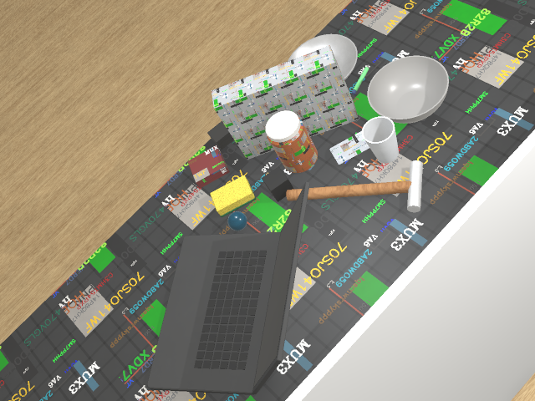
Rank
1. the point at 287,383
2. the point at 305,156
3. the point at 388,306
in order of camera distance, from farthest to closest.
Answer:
the point at 305,156
the point at 287,383
the point at 388,306

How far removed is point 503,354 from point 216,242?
0.680 m

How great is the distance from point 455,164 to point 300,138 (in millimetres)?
326

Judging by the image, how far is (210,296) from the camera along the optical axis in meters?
1.589

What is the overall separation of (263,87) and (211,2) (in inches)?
66.25

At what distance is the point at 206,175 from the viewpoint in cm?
175.9

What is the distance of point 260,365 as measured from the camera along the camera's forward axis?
1.418 meters

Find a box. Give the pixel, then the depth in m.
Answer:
(285, 90), 1.614 m

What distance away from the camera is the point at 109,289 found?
171.4cm

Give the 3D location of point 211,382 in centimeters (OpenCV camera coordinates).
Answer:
(-11.0, 35.5, 148.2)

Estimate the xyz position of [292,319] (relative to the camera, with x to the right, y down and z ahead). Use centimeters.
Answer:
(4.9, 23.7, 150.6)

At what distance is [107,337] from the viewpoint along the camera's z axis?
5.395 feet

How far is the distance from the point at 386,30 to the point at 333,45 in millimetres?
132

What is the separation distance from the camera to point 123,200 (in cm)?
273.4

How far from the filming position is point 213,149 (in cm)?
179.6

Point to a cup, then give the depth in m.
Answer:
[379,134], 1.624 m

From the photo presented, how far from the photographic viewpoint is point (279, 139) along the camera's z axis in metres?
1.598

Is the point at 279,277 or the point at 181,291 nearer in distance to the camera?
the point at 279,277

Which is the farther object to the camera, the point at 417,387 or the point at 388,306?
the point at 417,387
